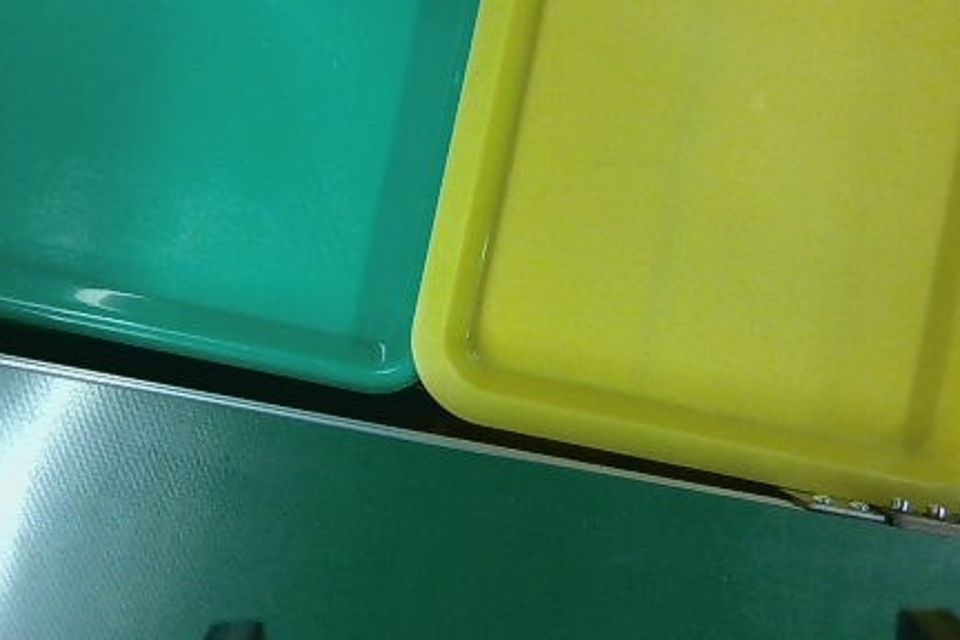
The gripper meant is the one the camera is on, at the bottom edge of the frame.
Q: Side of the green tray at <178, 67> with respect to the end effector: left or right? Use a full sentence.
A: The green tray at <178, 67> lies to the gripper's left.
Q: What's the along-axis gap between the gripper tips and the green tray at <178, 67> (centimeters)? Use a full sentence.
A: Counting only the direction the gripper points, the green tray at <178, 67> is ahead of the jaw tips by 31.6 centimeters.
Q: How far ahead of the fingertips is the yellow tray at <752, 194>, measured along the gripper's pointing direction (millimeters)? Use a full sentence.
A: In the pointing direction, the distance still to close between the jaws and the yellow tray at <752, 194> is 314 millimeters.
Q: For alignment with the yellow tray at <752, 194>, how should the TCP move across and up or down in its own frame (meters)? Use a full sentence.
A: The alignment correction needed for the yellow tray at <752, 194> in the gripper frame is 0.102 meters to the right and 0.056 meters up.
